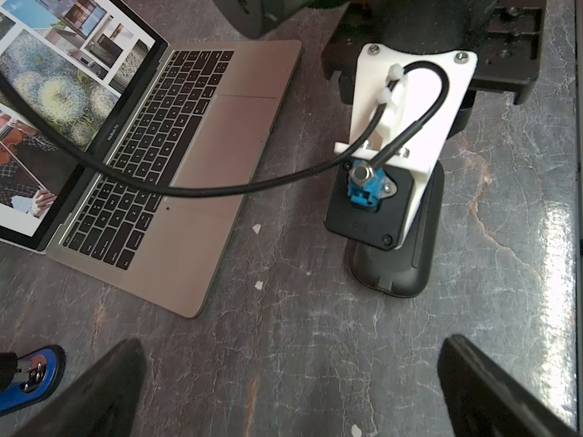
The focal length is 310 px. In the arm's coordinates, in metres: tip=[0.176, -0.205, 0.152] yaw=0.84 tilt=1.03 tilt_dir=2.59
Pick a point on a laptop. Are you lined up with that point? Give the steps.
Laptop: at (168, 107)
Spot straight below the gripper: (353, 363)
Gap right in the picture: about -0.204 m
Gap up in the picture: about 0.265 m
Picture right, in the arm's axes = (cos(yaw), sin(yaw)) = (cos(0.84), sin(0.84)) = (0.667, 0.745)
Picture up, in the arm's axes = (-sin(yaw), cos(yaw)) = (-0.745, 0.667)
Move = gap right * picture right + gap up * picture up = -0.204 * (0.667, 0.745) + 0.265 * (-0.745, 0.667) = (-0.333, 0.025) m
Target = tip + move = (0.176, -0.205) + (-0.333, 0.025) = (-0.157, -0.180) m
Length of the move = sqrt((-0.333)^2 + 0.025^2) = 0.334 m
Lined up (within 0.02 m)? 0.334 >= 0.02, so no
